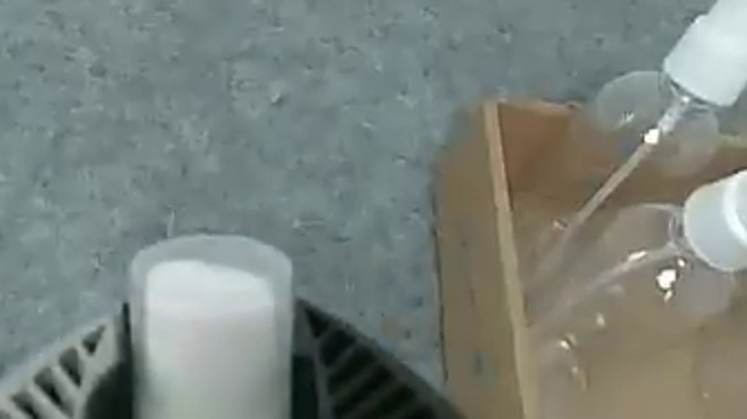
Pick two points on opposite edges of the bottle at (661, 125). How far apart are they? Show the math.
Physical size ≈ 4.2 cm
Edges: (620, 76), (696, 166)
Apparent size = √((696 − 620)² + (166 − 76)²) = 118 px
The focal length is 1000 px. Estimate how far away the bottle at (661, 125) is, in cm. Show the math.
Distance from the camera = focal length × physical size / apparent size = 1000 × 4.2 / 118 = 35.6 cm
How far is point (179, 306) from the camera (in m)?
0.120
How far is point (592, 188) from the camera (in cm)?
38.4
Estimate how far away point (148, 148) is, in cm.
40.2
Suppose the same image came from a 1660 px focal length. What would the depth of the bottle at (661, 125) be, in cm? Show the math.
Distance from the camera = focal length × physical size / apparent size = 1660 × 4.2 / 118 = 59.1 cm
